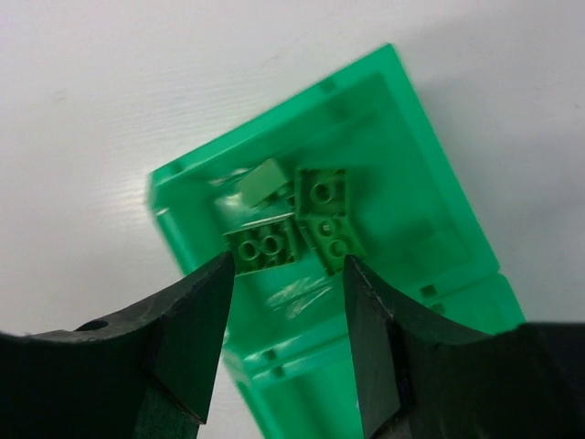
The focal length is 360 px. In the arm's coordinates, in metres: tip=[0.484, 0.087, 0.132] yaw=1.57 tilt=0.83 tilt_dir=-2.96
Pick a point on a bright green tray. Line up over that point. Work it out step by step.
Bright green tray: at (393, 175)
Going straight down, the gripper lands at: (319, 238)
Gap right in the picture ≈ 0.046 m
Gap up in the picture ≈ 0.041 m
Picture right, in the arm's axes = (cos(yaw), sin(yaw)) = (cos(1.57), sin(1.57)) = (0.001, 1.000)
Picture up, in the arm's axes = (-sin(yaw), cos(yaw)) = (-1.000, 0.001)
Move = gap right × picture right + gap up × picture up = 0.046 × (0.001, 1.000) + 0.041 × (-1.000, 0.001) = (-0.041, 0.046) m
Target = tip + move = (0.484, 0.087) + (-0.041, 0.046) = (0.443, 0.133) m
Distance to move = √((-0.041)² + 0.046²) = 0.062 m
Lined up before the move (within 0.02 m)? 0.062 ≥ 0.02, so no
